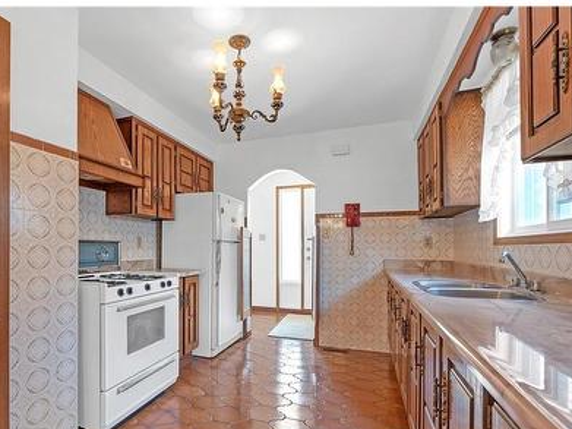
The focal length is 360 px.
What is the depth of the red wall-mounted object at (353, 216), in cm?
389.3
